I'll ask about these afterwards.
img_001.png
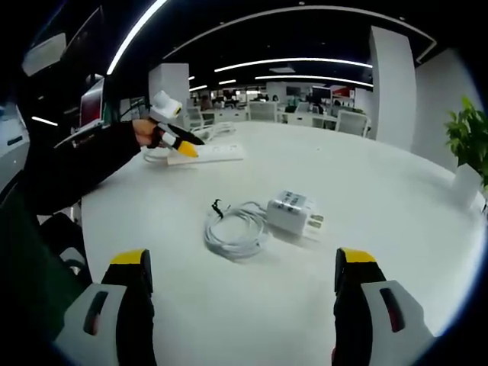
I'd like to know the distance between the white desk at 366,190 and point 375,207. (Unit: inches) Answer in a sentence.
The direct distance between the white desk at 366,190 and point 375,207 works out to 2.4 inches.
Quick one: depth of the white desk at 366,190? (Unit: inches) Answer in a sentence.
The white desk at 366,190 sits 10.7 inches from the camera.
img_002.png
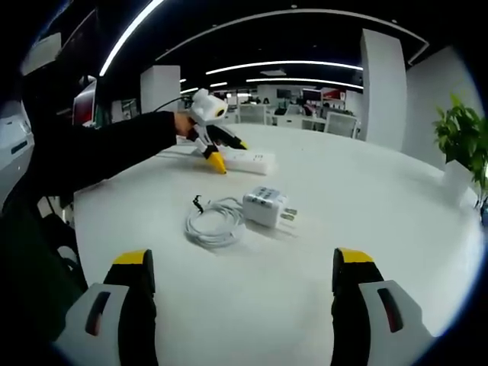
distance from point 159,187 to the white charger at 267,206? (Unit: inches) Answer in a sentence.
Taking depth into account, point 159,187 and the white charger at 267,206 are 9.0 inches apart.
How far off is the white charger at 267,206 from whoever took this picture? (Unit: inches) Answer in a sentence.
In camera coordinates, the white charger at 267,206 has a depth of 7.2 inches.
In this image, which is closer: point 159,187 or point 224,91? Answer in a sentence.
From the camera's viewpoint, the closer of point 159,187 and point 224,91 is point 159,187.
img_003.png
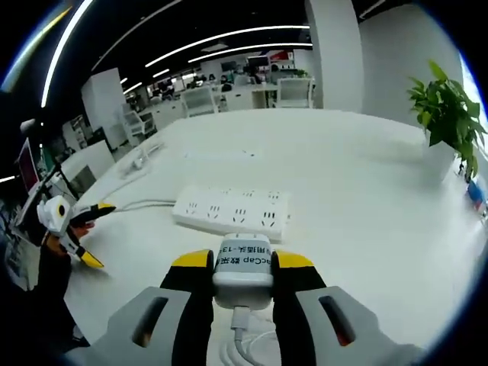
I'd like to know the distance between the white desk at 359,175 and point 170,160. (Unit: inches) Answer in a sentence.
The distance of the white desk at 359,175 from point 170,160 is about 22.2 inches.
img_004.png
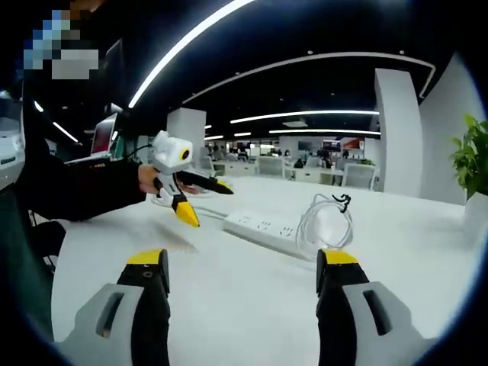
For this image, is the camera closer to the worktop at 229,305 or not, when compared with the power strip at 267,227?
Yes
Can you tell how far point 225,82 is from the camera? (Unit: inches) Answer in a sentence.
Point 225,82 lies at roughly 123.5 inches from the camera.
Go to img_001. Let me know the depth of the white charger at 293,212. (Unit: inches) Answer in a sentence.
From where the picture was taken, the white charger at 293,212 is about 6.5 inches away.
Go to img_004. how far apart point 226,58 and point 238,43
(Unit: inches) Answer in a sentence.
A straight line from point 226,58 to point 238,43 would be 19.0 inches long.
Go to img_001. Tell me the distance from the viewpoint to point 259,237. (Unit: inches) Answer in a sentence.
Point 259,237 appears at a camera distance of 6.8 inches.
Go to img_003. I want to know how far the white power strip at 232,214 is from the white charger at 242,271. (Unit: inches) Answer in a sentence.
A string stretched from the white power strip at 232,214 to the white charger at 242,271 would measure 6.4 inches.
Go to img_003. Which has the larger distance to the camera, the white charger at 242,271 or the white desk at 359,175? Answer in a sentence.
Of the white charger at 242,271 and the white desk at 359,175, the one sitting further away is the white desk.
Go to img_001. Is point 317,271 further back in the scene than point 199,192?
No
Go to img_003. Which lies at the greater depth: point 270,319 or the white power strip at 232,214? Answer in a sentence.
Checking point 270,319 against the white power strip at 232,214, the farther from the camera turns out to be the white power strip at 232,214.
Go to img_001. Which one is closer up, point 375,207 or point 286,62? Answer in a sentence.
Comparing point 375,207 with point 286,62, the nearer to the camera is point 375,207.
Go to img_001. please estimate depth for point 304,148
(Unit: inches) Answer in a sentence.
The distance between the lens and point 304,148 is 20.2 inches.
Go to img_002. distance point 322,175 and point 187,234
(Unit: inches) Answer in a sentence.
The distance separating point 322,175 and point 187,234 is roughly 12.5 inches.
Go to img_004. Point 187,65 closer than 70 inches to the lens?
No
